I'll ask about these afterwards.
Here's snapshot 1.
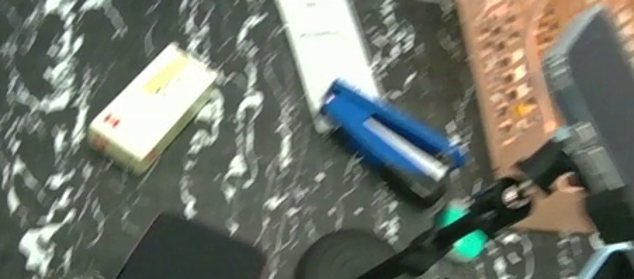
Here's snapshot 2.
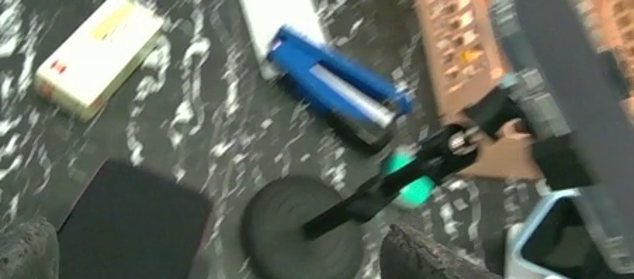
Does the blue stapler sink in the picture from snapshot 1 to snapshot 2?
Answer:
No
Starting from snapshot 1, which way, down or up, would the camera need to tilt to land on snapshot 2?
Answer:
Down
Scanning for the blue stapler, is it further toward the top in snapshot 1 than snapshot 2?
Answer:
No
